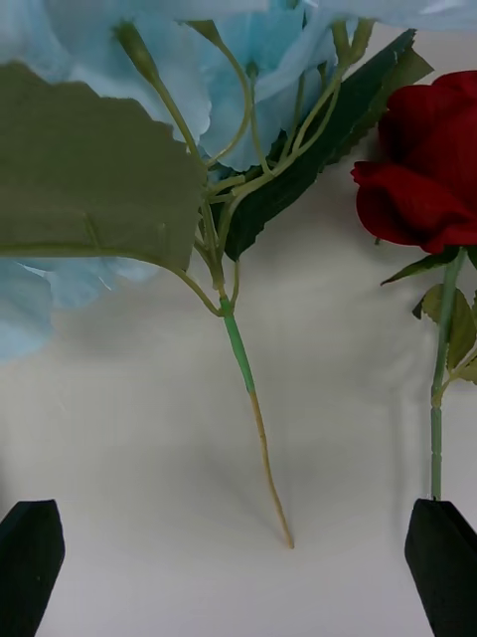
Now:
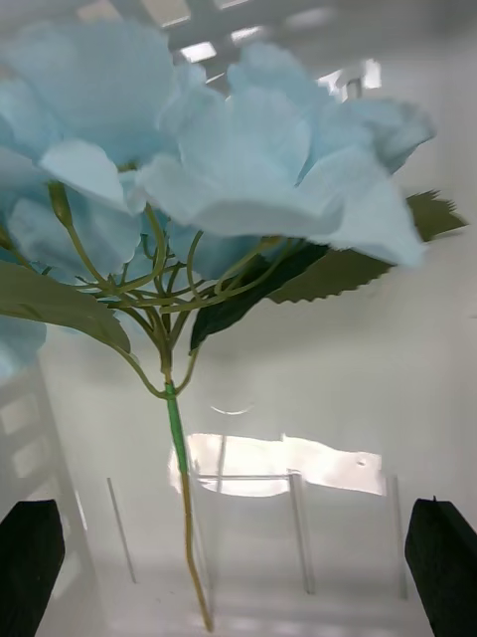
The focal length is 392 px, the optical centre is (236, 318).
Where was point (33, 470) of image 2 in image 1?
out of view
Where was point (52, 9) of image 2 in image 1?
out of view
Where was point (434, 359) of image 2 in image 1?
out of view
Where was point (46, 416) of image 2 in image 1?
out of view
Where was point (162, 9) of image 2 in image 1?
out of view
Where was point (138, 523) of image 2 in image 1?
out of view
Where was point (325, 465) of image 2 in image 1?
out of view
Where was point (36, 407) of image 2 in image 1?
out of view
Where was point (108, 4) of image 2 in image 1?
out of view
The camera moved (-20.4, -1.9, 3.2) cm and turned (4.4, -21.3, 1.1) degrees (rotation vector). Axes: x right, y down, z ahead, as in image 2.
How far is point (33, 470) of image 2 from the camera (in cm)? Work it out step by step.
Same point in image 1: out of view, so can't triangulate
Depth by eye ≈ 20.6 cm
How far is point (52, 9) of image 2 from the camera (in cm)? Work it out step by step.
Same point in image 1: out of view, so can't triangulate
Depth by eye ≈ 13.8 cm
